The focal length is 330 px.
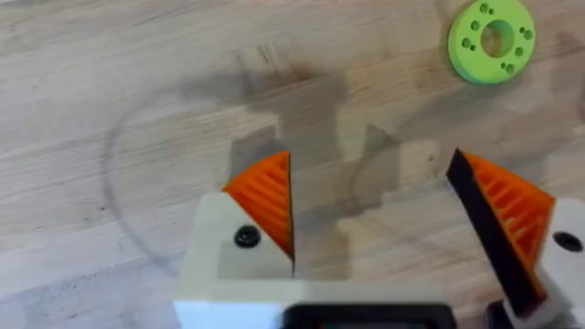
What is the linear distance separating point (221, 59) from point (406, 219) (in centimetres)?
27.1

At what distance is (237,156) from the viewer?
1.179 ft

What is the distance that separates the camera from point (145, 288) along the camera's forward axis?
0.362 m

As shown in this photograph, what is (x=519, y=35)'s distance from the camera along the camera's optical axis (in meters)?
0.365

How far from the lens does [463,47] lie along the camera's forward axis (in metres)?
0.358

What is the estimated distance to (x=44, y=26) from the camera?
32.9 cm

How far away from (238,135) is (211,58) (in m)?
0.084

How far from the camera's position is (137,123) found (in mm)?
346

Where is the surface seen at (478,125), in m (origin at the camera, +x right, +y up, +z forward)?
(0.217, 0.049, 0.383)

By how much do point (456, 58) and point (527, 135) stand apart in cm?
13.1

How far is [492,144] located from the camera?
0.387 metres

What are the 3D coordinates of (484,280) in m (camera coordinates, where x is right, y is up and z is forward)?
(0.234, -0.135, 0.400)

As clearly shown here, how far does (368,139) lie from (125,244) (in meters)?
0.287

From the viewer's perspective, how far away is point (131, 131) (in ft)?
1.137

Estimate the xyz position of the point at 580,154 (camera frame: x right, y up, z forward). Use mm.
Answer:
(349, 16, 399)

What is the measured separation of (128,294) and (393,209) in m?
0.307

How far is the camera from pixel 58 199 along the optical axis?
345mm

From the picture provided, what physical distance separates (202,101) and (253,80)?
0.058 m
